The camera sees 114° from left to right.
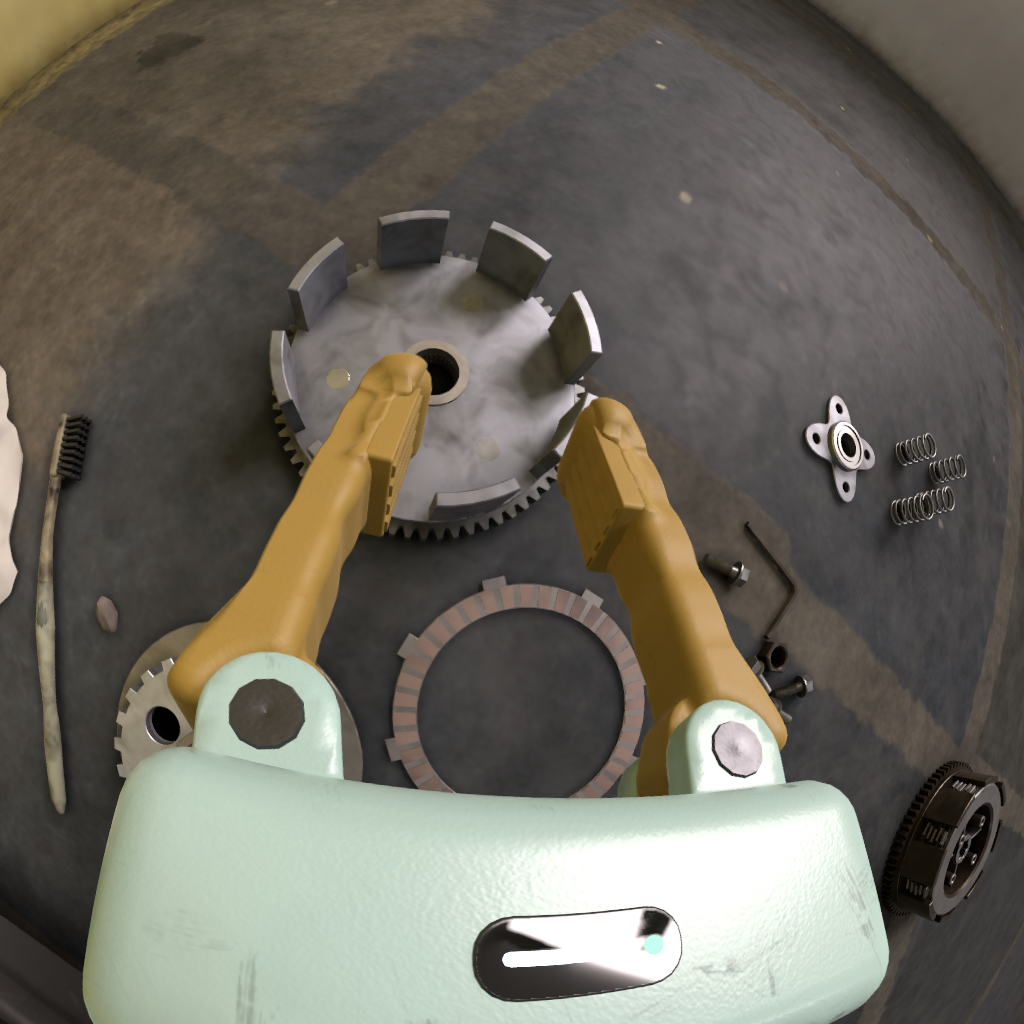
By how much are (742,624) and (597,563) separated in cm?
16.4

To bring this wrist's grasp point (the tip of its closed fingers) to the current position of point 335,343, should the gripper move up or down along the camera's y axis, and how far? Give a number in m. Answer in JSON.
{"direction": "up", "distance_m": 0.048}

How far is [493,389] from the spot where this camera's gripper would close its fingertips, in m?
0.084

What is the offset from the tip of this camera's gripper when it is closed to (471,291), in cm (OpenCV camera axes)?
(-1.5, -7.8, 8.4)

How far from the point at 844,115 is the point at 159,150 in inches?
27.65

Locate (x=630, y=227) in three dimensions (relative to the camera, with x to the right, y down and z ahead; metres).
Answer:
(0.070, -0.167, 0.264)

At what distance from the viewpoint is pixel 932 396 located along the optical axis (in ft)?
1.055

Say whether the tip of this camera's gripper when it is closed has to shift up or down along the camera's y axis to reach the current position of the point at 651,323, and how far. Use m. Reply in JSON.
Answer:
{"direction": "up", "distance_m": 0.078}

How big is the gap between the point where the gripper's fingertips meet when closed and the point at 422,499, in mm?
74

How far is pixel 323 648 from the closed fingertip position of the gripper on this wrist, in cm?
12.1

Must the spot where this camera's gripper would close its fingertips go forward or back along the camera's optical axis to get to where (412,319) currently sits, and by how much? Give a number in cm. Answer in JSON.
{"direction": "forward", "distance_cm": 7.6}

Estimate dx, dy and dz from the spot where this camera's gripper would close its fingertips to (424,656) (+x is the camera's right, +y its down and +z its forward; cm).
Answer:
(-3.2, 8.1, 6.5)

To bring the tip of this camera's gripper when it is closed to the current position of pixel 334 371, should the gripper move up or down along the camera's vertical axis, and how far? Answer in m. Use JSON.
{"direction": "up", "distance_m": 0.035}

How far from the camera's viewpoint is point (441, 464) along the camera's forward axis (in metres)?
0.203

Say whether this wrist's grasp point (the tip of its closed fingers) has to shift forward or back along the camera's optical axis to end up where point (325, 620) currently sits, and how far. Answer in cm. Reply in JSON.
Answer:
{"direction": "back", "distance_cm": 5.2}

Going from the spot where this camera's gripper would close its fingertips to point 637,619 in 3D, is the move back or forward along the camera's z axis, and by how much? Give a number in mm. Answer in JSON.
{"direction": "back", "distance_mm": 34}

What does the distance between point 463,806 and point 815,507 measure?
0.288 m

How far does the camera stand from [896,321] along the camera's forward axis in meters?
0.324

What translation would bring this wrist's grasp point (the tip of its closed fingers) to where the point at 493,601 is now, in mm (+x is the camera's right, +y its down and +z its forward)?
(-4, 60, 75)

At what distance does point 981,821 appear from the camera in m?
0.226
